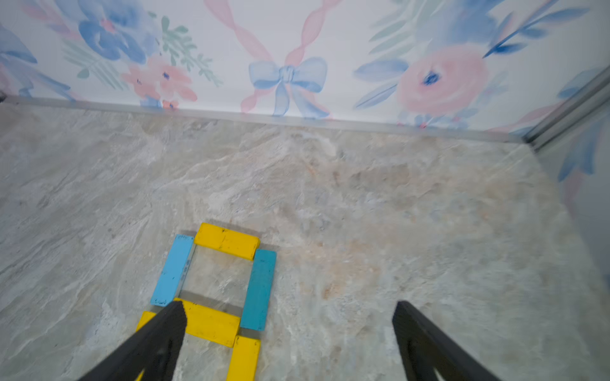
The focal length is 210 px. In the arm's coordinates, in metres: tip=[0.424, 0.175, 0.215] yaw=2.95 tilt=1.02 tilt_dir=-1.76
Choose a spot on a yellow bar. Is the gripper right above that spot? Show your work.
Yellow bar: pixel (210, 324)
Going straight down, the gripper lands at: (293, 325)
Offset right in the picture ≈ -0.100 m
Offset up in the picture ≈ 0.000 m
Picture right, in the arm's axes = (cos(yaw), sin(yaw)) = (cos(2.95), sin(2.95)) = (-0.982, 0.190)
Picture up, in the arm's axes = (-sin(yaw), cos(yaw)) = (-0.190, -0.982)
Move = offset right × picture right + offset up × picture up = -0.100 × (-0.982, 0.190) + 0.000 × (-0.190, -0.982) = (0.098, -0.019) m
New position = tip + move = (0.424, 0.175) + (0.098, -0.019) = (0.522, 0.156) m
Length of the move = √(0.098² + (-0.019)²) = 0.100 m
Lined up (within 0.02 m)? 0.100 ≥ 0.02, so no
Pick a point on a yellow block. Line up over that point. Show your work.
Yellow block: pixel (227, 241)
Going straight down, the gripper lands at: (293, 325)
Offset right in the picture ≈ -0.095 m
Offset up in the picture ≈ 0.097 m
Picture right, in the arm's axes = (cos(yaw), sin(yaw)) = (cos(2.95), sin(2.95)) = (-0.982, 0.190)
Picture up, in the arm's axes = (-sin(yaw), cos(yaw)) = (-0.190, -0.982)
Move = offset right × picture right + offset up × picture up = -0.095 × (-0.982, 0.190) + 0.097 × (-0.190, -0.982) = (0.075, -0.113) m
New position = tip + move = (0.424, 0.175) + (0.075, -0.113) = (0.499, 0.062) m
Length of the move = √(0.075² + (-0.113)²) = 0.136 m
Lined up before the move (within 0.02 m)? 0.136 ≥ 0.02, so no
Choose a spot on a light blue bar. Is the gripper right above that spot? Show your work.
Light blue bar: pixel (172, 277)
Going straight down, the gripper lands at: (293, 325)
Offset right in the picture ≈ -0.161 m
Offset up in the picture ≈ 0.050 m
Picture right, in the arm's axes = (cos(yaw), sin(yaw)) = (cos(2.95), sin(2.95)) = (-0.982, 0.190)
Picture up, in the arm's axes = (-sin(yaw), cos(yaw)) = (-0.190, -0.982)
Move = offset right × picture right + offset up × picture up = -0.161 × (-0.982, 0.190) + 0.050 × (-0.190, -0.982) = (0.149, -0.080) m
New position = tip + move = (0.424, 0.175) + (0.149, -0.080) = (0.573, 0.095) m
Length of the move = √(0.149² + (-0.080)²) = 0.169 m
Lined up (within 0.02 m)? 0.169 ≥ 0.02, so no
